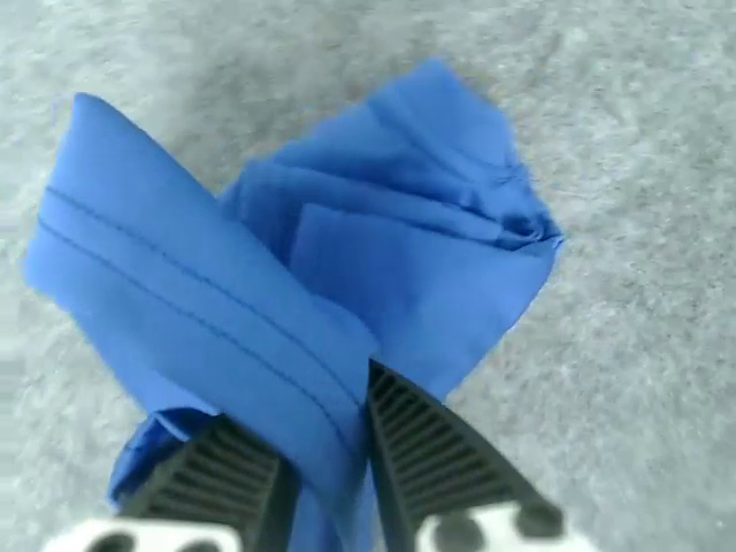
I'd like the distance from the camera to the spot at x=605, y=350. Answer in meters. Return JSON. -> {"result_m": 0.221}
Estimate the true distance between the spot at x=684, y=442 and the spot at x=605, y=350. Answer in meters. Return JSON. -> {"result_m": 0.052}
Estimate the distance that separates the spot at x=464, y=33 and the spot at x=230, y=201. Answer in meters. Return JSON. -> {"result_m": 0.121}
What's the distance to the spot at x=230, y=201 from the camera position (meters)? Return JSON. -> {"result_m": 0.194}
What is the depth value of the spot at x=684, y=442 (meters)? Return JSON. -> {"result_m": 0.220}
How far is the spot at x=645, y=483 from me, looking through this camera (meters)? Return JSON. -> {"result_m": 0.221}
